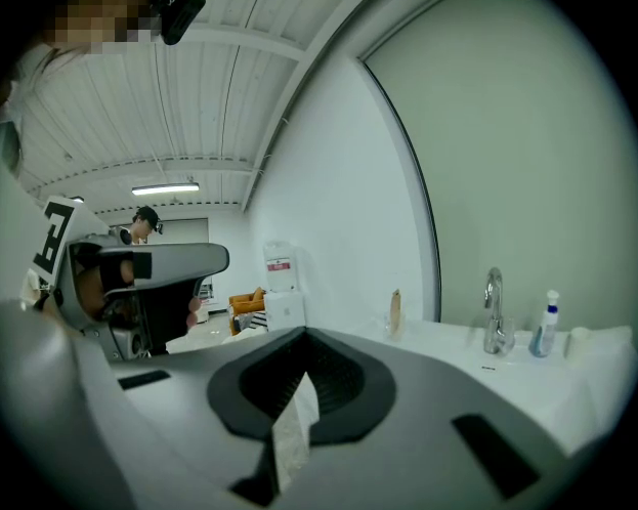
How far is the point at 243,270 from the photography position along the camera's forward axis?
3665mm

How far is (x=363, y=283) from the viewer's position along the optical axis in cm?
76.3

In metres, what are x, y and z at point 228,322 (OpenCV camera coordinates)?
(-1.772, 1.330, 2.663)

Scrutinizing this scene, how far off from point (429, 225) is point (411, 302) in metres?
0.338

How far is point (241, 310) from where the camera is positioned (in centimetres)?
160.8

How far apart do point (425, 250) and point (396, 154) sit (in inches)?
15.96

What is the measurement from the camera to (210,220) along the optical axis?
3426 millimetres

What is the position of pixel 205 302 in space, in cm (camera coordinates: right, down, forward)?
(-265.8, 112.4, 306.4)

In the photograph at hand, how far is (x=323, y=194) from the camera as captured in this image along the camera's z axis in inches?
39.11

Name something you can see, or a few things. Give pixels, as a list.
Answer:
- faucet [496,314]

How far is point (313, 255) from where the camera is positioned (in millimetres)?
1149

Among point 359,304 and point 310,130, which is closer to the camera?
point 359,304

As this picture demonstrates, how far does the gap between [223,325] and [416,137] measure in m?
3.553

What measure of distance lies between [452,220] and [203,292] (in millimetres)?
4267

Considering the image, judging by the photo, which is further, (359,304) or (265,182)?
(265,182)

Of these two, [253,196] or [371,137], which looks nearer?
[371,137]

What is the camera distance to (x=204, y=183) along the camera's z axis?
248.8 cm

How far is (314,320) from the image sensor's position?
1.219 m
